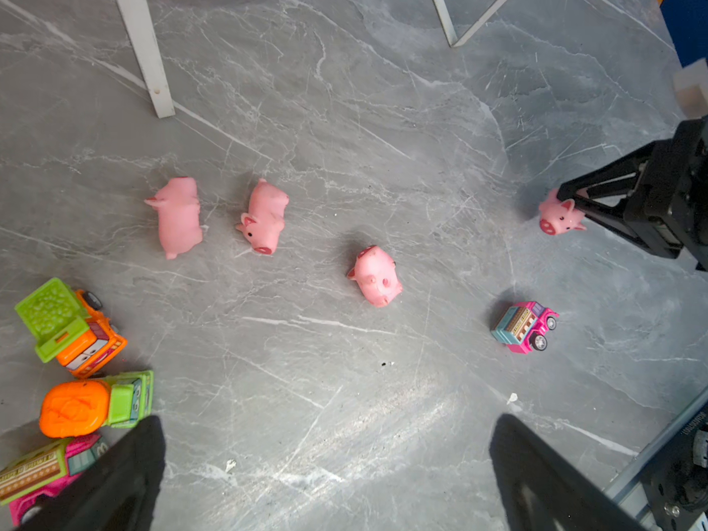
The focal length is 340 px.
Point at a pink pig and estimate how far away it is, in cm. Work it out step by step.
Location: (555, 216)
Edge pixels: (556, 188), (564, 233)
Size in pixels = sqrt((564 - 556)^2 + (233 - 188)^2) = 46 px
Real size: about 4.0 cm
Depth = focal length * real size / size in pixels = 340 * 4.0 / 46 = 29.6 cm
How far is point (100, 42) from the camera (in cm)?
23.8
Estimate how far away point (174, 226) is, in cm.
21.2
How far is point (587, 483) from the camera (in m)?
0.069
